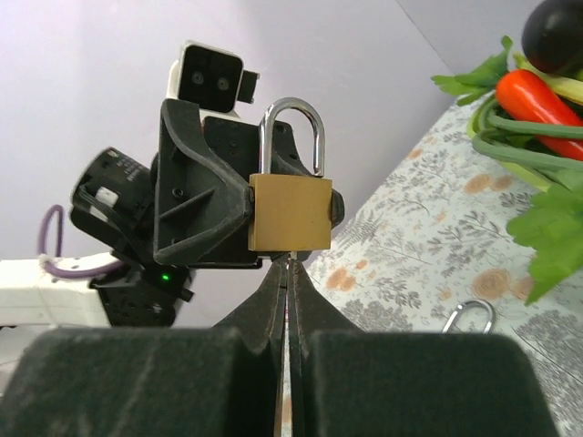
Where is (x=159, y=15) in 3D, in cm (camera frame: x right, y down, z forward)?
(-23.2, -36.4, 62.3)

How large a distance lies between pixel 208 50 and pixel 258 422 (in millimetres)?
241

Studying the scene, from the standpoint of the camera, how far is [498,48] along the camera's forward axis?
0.627 meters

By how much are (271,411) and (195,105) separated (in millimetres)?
200

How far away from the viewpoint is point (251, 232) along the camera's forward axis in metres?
0.144

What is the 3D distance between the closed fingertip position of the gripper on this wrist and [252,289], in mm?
637

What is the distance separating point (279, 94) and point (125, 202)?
1.640ft

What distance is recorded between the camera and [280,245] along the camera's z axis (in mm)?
144

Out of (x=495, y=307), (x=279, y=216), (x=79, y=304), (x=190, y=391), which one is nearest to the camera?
(x=190, y=391)

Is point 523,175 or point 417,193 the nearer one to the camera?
point 523,175

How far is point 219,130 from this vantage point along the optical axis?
0.764ft

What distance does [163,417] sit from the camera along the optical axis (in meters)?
0.029

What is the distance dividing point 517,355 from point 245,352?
27 millimetres

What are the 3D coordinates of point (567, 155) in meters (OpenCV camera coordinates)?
(0.278, -0.068, 0.357)

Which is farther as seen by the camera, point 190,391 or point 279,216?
point 279,216

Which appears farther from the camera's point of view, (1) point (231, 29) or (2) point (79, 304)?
(1) point (231, 29)

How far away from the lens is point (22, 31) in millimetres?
579

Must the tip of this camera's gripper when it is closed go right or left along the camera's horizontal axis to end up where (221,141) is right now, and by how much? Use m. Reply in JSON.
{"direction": "left", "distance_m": 0.044}

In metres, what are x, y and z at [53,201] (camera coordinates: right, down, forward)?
(-0.429, -0.038, 0.637)

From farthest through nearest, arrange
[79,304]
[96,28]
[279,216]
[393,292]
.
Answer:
[96,28] > [393,292] > [79,304] > [279,216]

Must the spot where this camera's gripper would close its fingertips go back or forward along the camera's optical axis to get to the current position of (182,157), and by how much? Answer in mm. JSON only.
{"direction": "forward", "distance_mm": 57}

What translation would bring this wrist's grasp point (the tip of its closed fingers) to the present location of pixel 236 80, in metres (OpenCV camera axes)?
(-0.038, -0.121, 0.107)

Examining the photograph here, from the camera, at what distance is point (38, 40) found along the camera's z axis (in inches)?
23.10

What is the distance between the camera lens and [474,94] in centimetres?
45.1

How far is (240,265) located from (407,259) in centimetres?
34.7

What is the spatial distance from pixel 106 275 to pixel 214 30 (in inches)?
20.68

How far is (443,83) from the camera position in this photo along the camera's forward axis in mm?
467
